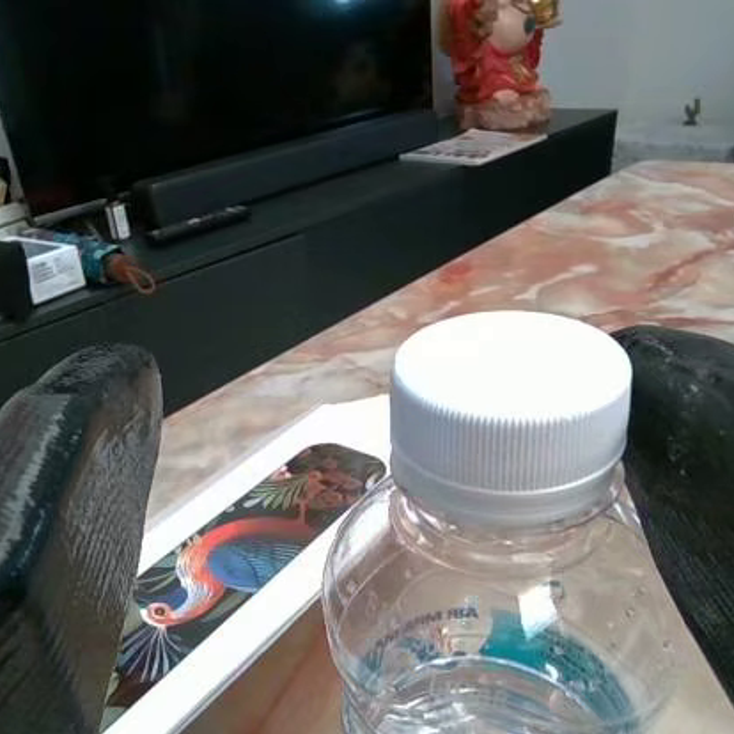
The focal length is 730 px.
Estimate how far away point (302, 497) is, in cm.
23.4
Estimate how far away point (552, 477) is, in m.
0.076
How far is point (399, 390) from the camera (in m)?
0.083
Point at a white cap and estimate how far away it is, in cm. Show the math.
Location: (511, 399)
Opposite edges: (392, 419), (626, 419)
Span in the image = 626 - 392 = 234 px
Real span: about 2.5 cm
Depth = focal length * real span / span in the image = 730 * 2.5 / 234 = 7.8 cm
